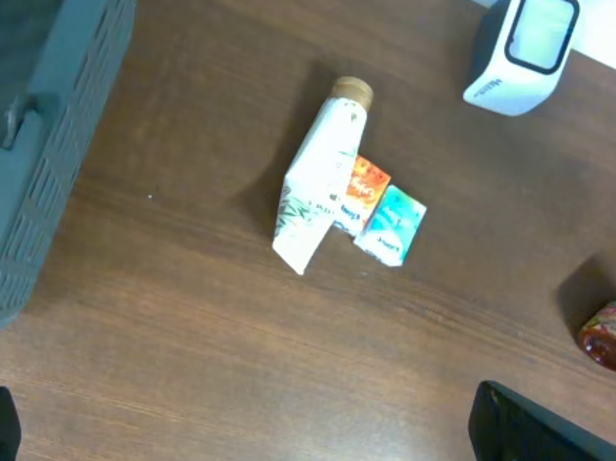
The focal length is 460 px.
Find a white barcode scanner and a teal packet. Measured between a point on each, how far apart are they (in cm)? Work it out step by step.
White barcode scanner: at (521, 50), depth ~ 51.3 cm
Teal packet: at (385, 238), depth ~ 48.8 cm
Offset in the image plane ~ 26.7 cm
Depth offset = 51.3 - 48.8 = 2.5 cm
Straight-line distance = sqrt(offset in the image plane**2 + depth offset**2) = sqrt(26.7**2 + 2.5**2) = 26.8 cm
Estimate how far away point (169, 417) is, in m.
0.446
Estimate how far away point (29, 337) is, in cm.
42.9
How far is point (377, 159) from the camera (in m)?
0.532
